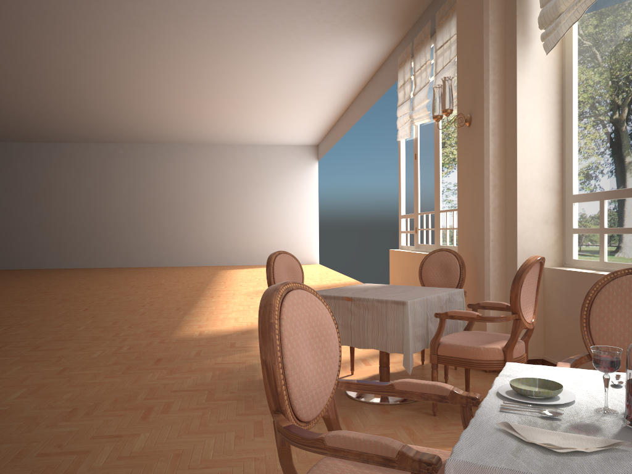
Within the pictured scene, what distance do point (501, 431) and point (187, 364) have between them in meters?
3.74

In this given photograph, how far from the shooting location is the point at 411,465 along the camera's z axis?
113 cm

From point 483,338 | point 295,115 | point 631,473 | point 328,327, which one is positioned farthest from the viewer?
point 295,115

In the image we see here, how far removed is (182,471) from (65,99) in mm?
11299

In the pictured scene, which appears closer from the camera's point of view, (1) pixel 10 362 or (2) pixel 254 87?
(1) pixel 10 362

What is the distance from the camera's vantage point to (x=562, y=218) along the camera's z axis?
397 centimetres

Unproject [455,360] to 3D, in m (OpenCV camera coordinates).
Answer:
(0.78, 0.66, 3.06)

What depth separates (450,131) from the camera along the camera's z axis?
6.18 m

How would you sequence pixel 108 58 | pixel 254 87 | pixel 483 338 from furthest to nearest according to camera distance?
pixel 254 87 → pixel 108 58 → pixel 483 338

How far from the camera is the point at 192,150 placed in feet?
58.7

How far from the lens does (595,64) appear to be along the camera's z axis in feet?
11.8

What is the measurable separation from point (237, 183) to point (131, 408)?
15109 millimetres

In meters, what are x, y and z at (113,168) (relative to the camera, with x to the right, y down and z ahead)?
(-6.50, -2.43, 17.60)

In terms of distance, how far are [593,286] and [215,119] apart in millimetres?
13041

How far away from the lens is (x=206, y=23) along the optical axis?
7.62m

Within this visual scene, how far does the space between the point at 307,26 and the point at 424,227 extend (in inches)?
131

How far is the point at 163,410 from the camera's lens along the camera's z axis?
130 inches

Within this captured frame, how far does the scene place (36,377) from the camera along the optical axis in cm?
411

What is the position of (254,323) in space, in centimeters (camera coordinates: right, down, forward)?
(-73, 94, 650)

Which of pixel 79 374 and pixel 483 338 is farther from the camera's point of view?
pixel 79 374

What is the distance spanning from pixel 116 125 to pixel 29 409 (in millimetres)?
12653

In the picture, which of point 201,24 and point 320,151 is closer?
point 201,24

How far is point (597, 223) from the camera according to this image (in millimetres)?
3589
